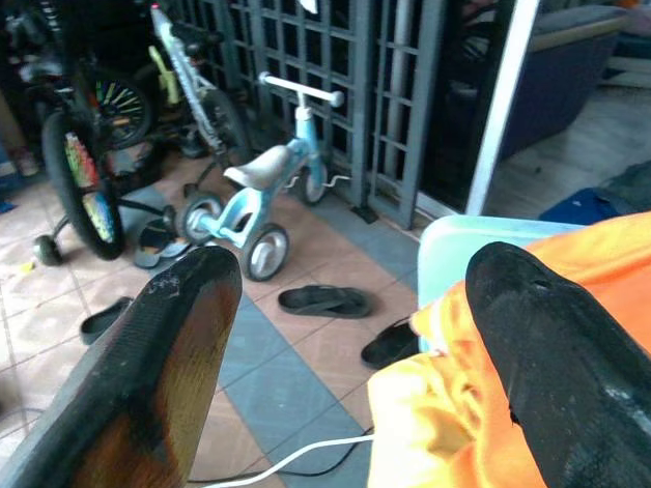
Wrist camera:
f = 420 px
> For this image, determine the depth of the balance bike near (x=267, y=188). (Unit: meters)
about 1.176 m
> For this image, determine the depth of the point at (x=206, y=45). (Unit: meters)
about 1.320 m
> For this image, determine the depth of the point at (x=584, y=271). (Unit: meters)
about 0.186 m
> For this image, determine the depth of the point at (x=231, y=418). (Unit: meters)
about 0.883 m
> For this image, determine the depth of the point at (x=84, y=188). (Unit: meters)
about 1.177 m
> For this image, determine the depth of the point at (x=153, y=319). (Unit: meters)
about 0.065 m
